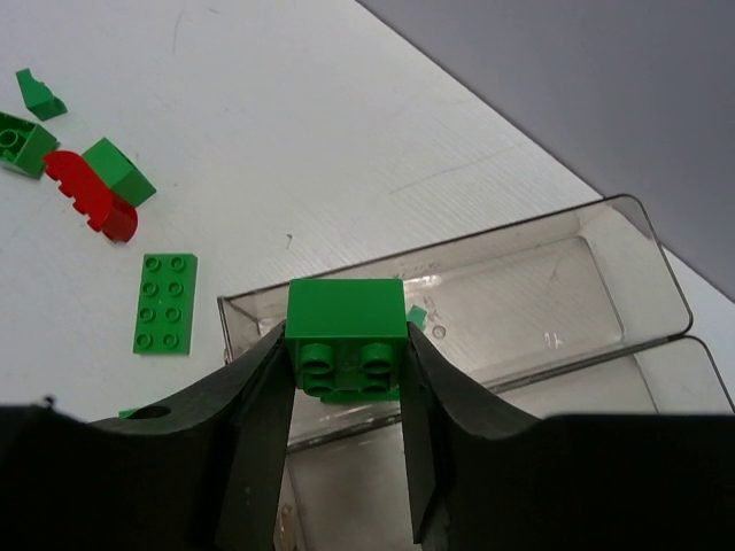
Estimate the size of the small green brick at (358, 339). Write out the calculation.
Actual size ≈ 3.2 cm
Edge pixels: (286, 339), (407, 339)
Size in the image = 407 - 286 = 121 px
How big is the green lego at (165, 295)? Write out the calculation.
Actual size ≈ 6.2 cm
Edge pixels: (161, 353), (169, 254)
Size in the image = sqrt((169 - 161)^2 + (353 - 254)^2) = 99 px
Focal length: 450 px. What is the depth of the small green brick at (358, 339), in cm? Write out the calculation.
Distance = focal length * actual size / size in the image = 450 * 3.2 / 121 = 11.9 cm
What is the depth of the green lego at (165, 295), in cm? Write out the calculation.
Distance = focal length * actual size / size in the image = 450 * 6.2 / 99 = 28.2 cm
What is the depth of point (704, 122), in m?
0.22
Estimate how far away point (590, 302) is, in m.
0.29
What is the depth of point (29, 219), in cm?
30.1
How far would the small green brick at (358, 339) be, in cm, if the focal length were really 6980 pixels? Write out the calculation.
Distance = focal length * actual size / size in the image = 6980 * 3.2 / 121 = 184.6 cm
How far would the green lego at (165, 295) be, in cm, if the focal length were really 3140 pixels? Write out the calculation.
Distance = focal length * actual size / size in the image = 3140 * 6.2 / 99 = 196.6 cm
